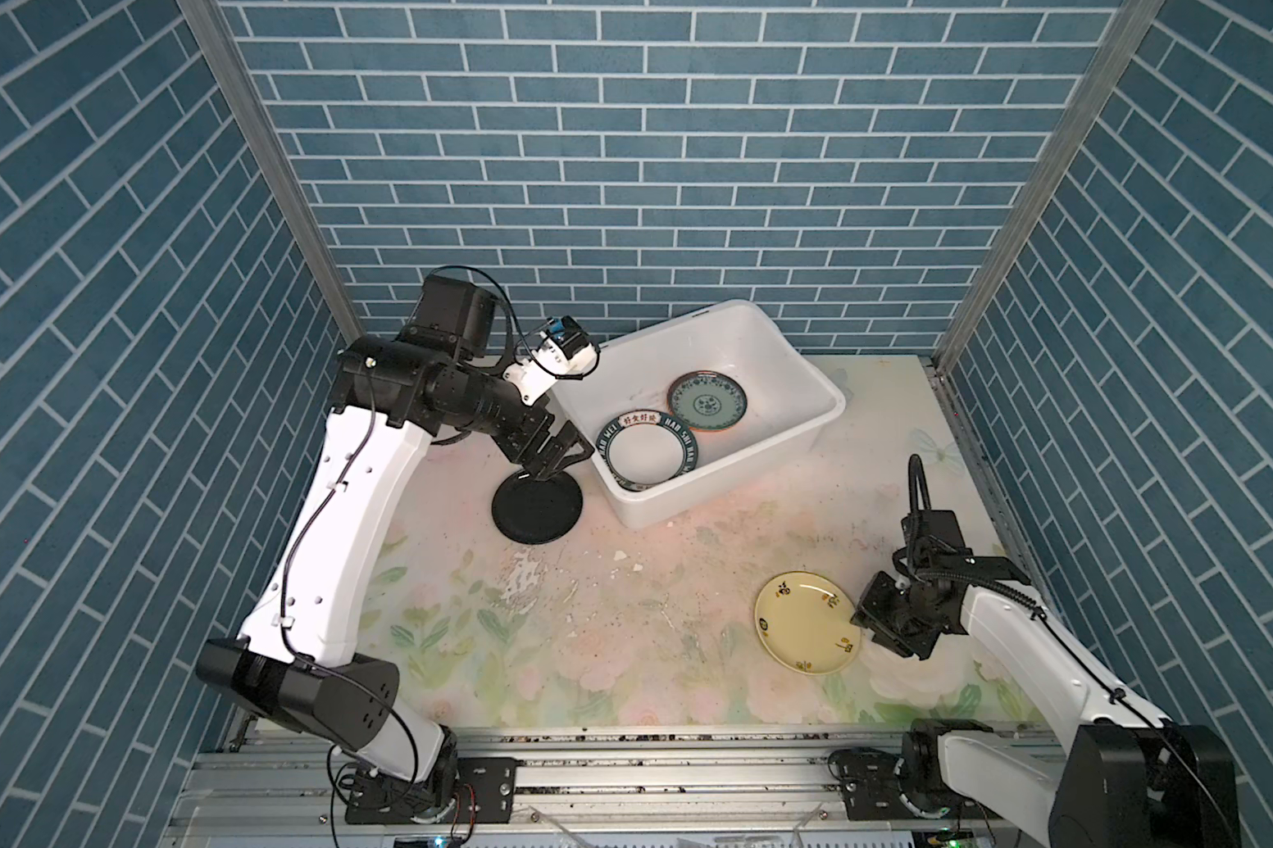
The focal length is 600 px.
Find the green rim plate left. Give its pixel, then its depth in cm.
(643, 451), 106.8 cm
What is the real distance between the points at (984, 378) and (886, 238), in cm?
34.4
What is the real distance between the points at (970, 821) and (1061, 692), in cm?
37.8
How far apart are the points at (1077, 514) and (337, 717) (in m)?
1.003
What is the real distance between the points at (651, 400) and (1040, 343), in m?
0.662
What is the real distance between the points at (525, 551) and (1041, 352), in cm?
89.9
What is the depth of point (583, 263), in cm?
109.3
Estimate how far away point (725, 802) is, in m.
0.745
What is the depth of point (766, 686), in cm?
83.4
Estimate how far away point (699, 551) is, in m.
0.967
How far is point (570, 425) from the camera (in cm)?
60.2
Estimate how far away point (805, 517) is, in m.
1.012
